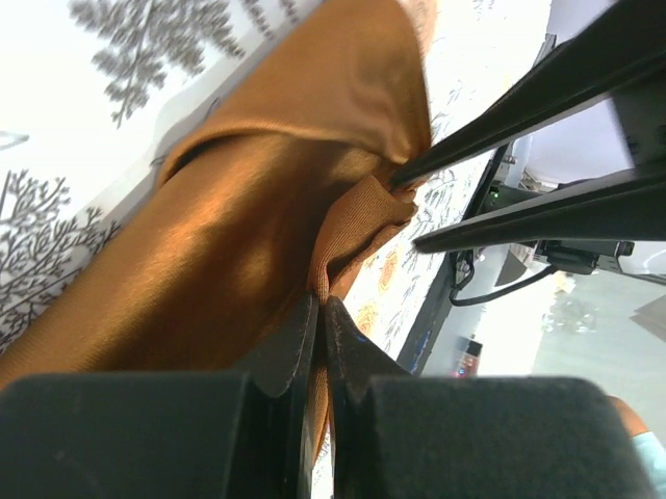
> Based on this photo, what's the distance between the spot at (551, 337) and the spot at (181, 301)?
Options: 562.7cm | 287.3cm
287.3cm
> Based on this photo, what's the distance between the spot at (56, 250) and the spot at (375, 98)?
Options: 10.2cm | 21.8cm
10.2cm
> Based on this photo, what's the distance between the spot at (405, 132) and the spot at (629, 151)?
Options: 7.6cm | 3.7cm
7.6cm
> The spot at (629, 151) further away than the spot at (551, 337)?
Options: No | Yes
No
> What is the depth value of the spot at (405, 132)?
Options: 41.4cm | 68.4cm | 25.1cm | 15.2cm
15.2cm
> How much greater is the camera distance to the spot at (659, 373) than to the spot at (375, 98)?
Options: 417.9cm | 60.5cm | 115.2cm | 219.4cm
219.4cm
